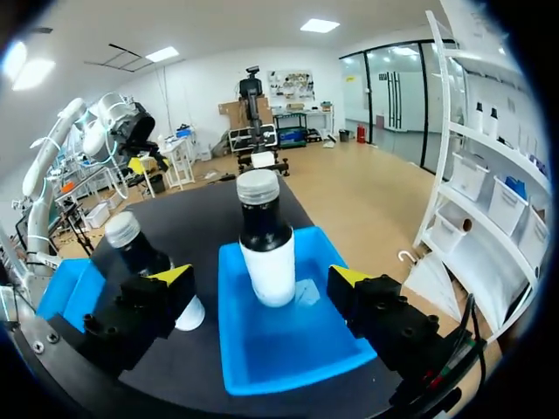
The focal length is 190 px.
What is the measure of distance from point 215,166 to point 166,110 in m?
1.975

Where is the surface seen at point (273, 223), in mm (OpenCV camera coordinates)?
(5, 20, 186)

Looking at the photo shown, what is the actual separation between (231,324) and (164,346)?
0.437 ft

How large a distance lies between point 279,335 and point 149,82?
4.928 metres

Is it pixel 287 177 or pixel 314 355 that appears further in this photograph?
pixel 287 177

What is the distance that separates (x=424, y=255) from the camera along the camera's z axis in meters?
0.999

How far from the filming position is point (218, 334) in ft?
0.715

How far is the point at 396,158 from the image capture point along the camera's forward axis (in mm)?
2809

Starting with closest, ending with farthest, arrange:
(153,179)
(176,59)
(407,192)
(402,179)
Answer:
(407,192), (402,179), (153,179), (176,59)

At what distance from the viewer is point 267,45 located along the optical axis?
10.115 feet

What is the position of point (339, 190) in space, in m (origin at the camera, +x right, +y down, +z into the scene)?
(0.828, -0.162, 2.081)

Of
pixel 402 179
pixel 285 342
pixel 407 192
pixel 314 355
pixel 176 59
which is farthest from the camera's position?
pixel 176 59

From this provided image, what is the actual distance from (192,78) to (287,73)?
219.1cm

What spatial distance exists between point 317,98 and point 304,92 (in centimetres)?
36.8

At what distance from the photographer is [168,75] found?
2.970 m

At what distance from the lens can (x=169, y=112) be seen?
3.403 m

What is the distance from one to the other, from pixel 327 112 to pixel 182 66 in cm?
368.3

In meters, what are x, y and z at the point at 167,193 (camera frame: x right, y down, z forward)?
(-1.612, -0.175, 2.609)

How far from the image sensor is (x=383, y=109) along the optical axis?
2.936 meters

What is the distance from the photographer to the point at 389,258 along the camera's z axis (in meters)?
1.138

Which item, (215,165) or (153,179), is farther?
(215,165)

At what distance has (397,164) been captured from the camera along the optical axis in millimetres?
2569

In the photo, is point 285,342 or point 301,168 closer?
point 285,342
